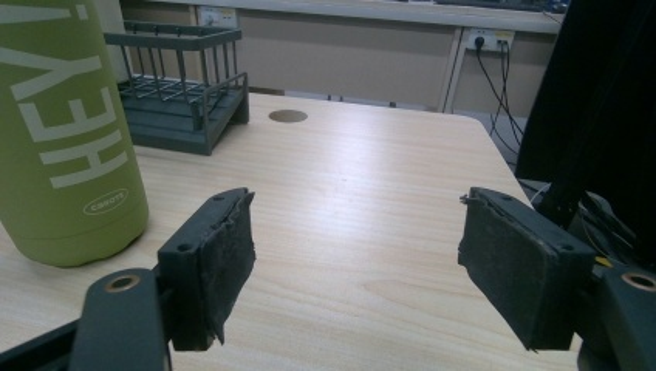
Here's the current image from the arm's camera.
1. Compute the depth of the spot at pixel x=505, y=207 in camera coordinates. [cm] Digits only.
8
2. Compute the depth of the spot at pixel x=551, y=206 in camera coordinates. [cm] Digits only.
132
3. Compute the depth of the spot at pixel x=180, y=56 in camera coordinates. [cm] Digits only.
30
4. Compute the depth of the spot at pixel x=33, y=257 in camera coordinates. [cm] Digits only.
19
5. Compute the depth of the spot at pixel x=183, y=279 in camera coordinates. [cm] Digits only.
7
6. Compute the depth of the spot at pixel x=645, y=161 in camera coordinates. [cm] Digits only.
108
